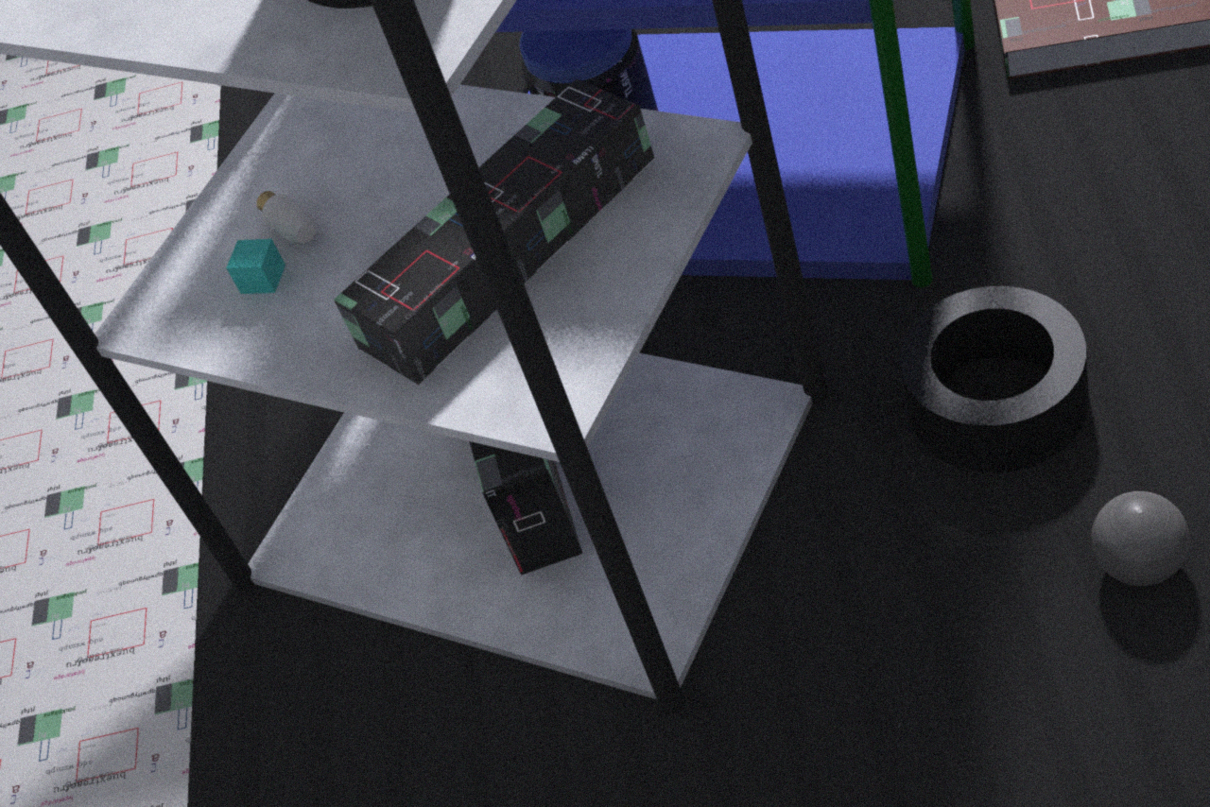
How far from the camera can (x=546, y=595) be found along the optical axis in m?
1.157

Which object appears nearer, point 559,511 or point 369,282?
point 369,282

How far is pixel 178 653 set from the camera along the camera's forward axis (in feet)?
7.071

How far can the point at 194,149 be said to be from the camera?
2760 millimetres

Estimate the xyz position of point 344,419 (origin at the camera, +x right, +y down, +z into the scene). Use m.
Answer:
(-0.184, 0.011, 1.295)

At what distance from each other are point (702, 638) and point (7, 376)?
1.680m

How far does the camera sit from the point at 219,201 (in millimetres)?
1105

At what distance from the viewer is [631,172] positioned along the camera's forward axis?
3.373 ft

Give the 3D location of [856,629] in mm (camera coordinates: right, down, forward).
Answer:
(151, 135, 1098)

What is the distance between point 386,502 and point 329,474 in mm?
54

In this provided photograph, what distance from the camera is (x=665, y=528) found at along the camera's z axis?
1.169 m

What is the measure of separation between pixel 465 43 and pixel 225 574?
585mm

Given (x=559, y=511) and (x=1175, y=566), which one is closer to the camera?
(x=1175, y=566)

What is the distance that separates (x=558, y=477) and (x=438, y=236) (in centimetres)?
26.1

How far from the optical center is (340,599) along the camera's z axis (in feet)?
3.916

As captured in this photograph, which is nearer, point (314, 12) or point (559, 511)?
point (314, 12)

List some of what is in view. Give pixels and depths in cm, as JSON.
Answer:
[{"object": "ball", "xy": [1140, 539], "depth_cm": 103.4}]

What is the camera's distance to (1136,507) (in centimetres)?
104.2
